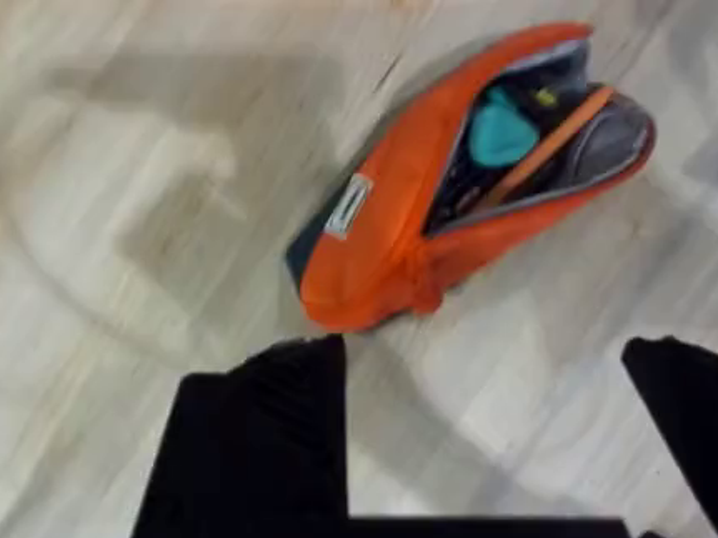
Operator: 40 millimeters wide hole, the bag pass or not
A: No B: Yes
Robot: A
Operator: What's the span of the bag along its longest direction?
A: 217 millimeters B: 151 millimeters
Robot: A
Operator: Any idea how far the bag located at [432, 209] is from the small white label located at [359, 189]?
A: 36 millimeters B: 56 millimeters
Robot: B
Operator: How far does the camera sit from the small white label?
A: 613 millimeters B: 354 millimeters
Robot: B
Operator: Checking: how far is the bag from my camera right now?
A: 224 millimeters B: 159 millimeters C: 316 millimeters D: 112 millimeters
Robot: C
